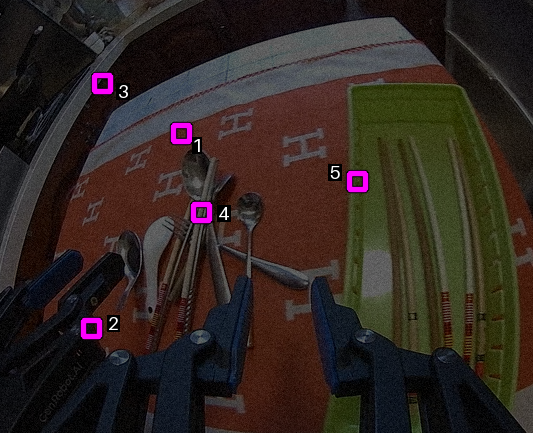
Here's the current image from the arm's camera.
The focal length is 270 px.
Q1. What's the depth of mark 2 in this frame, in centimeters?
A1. That's 10.5 cm.

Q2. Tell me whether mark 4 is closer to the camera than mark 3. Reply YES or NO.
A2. YES

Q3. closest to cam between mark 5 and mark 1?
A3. Mark 5 is closer.

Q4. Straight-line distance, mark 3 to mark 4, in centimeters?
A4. About 68.0 cm apart.

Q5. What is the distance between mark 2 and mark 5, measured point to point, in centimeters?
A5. It's about 19.8 cm.

